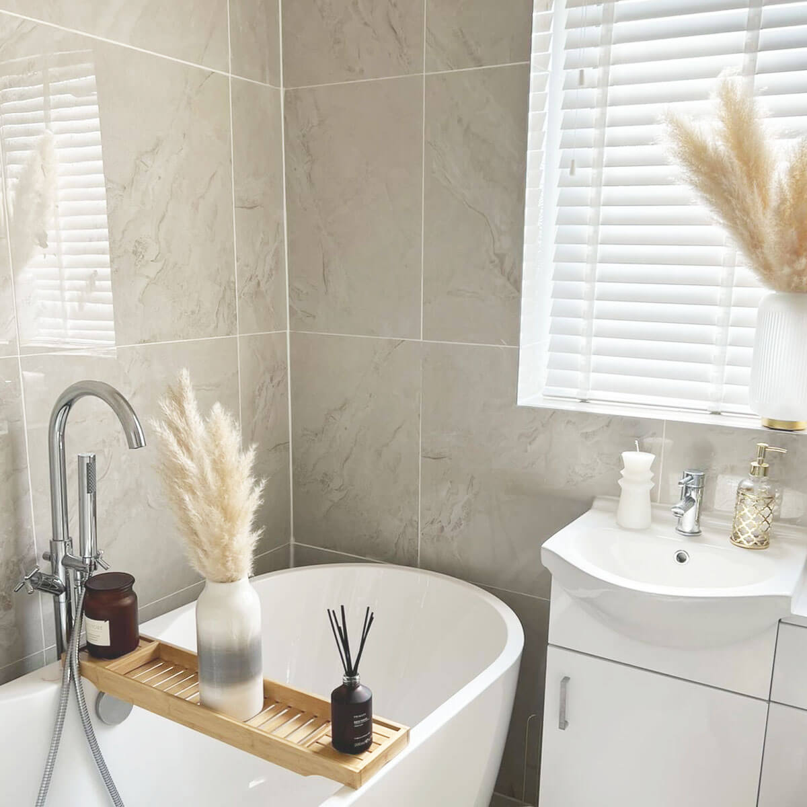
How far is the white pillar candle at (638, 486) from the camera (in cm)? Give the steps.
Edge pixels: (638, 450), (633, 530)
True size ≈ 17.3 cm
Size in pixels = √((638 − 633)² + (530 − 450)²) = 80 px
Focal length ≈ 800 px
Depth = focal length × true size / size in pixels = 800 × 17.3 / 80 = 173.0 cm
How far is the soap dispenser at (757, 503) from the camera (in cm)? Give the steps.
Edge pixels: (765, 443), (747, 549)
True size ≈ 22.0 cm
Size in pixels = √((765 − 747)² + (549 − 443)²) = 108 px
Depth = focal length × true size / size in pixels = 800 × 22.0 / 108 = 163.0 cm
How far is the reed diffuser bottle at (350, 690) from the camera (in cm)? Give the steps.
Edge pixels: (344, 606), (344, 754)
True size ≈ 22.8 cm
Size in pixels = 754 − 606 = 148 px
Depth = focal length × true size / size in pixels = 800 × 22.8 / 148 = 123.2 cm
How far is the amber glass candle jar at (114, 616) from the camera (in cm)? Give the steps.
Edge pixels: (109, 572), (111, 659)
True size ≈ 17.2 cm
Size in pixels = √((111 − 109)² + (659 − 572)²) = 87 px
Depth = focal length × true size / size in pixels = 800 × 17.2 / 87 = 158.2 cm
